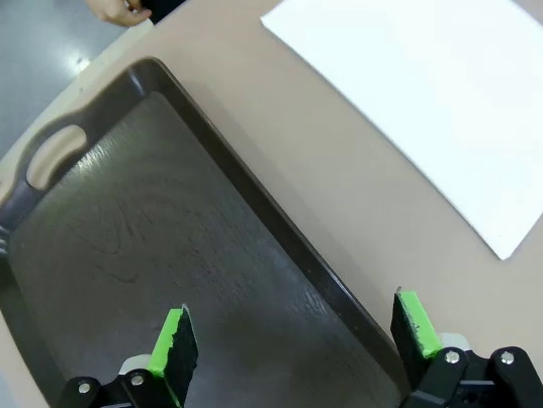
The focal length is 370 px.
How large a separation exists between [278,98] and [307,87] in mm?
27

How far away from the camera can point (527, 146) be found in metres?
0.26

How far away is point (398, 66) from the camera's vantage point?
28.6 cm

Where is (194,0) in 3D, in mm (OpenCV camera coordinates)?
(-81, -213, 338)

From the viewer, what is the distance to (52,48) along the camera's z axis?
1529 mm

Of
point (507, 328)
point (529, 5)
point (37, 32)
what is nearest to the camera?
point (507, 328)

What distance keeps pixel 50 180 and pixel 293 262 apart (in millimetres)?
259

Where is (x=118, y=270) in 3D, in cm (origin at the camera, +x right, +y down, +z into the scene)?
(-13.3, 5.9, 29.6)

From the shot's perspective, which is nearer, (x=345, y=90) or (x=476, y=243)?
(x=476, y=243)

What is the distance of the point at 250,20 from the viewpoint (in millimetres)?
319

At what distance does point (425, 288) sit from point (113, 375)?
0.27 meters

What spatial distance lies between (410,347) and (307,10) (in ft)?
1.00

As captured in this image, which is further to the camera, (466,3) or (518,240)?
(466,3)

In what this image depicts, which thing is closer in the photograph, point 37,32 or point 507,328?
point 507,328

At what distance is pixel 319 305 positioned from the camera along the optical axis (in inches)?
10.36

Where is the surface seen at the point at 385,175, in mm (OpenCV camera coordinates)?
(89, -22, 274)

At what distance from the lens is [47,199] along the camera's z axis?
12.80 inches

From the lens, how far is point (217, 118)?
30.7 cm

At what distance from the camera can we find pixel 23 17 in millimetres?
1644

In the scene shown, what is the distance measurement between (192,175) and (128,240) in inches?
3.14

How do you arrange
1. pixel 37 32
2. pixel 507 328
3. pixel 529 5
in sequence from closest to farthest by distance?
pixel 507 328 → pixel 529 5 → pixel 37 32

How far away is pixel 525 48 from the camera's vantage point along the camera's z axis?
267 mm

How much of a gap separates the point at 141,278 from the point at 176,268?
3.5 centimetres
